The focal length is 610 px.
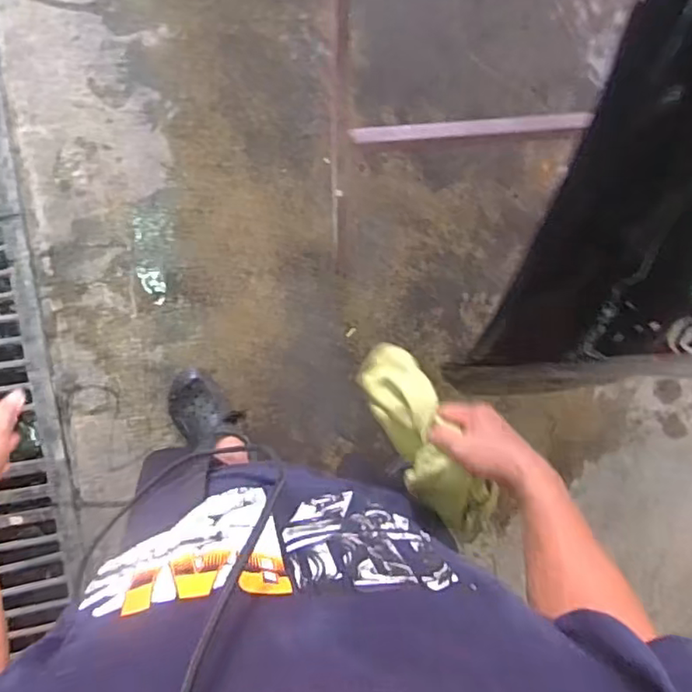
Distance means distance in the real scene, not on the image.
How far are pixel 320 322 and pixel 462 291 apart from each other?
353 millimetres

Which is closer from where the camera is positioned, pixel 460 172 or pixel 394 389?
pixel 394 389

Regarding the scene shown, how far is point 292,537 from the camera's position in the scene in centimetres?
39.5

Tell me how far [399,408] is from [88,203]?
940mm

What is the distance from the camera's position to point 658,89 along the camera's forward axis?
546 millimetres

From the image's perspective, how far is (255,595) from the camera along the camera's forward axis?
0.30 metres

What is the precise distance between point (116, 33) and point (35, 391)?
791 mm

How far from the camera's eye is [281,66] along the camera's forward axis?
135.4 cm

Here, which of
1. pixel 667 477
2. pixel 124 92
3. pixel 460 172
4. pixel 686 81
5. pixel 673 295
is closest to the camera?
pixel 686 81

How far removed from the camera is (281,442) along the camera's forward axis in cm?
139.7

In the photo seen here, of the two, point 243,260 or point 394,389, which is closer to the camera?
point 394,389

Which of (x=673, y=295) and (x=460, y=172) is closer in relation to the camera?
(x=673, y=295)

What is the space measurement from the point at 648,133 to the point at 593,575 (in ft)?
1.32

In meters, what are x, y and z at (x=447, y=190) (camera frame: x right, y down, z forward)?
(0.241, -0.368, 1.444)

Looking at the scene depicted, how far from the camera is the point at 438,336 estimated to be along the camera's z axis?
1457mm

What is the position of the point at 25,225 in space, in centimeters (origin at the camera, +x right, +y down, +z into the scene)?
(-69.4, -26.0, 131.5)

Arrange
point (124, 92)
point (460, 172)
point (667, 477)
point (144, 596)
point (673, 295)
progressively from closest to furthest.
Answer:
point (144, 596) < point (673, 295) < point (124, 92) < point (460, 172) < point (667, 477)

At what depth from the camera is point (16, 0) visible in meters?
1.27

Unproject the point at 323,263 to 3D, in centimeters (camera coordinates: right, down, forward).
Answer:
(-5.3, -18.9, 140.0)

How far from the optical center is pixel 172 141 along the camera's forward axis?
4.326 feet

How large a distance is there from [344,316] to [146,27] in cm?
75.2

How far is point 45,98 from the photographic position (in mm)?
1289

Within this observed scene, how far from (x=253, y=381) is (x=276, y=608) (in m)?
1.12
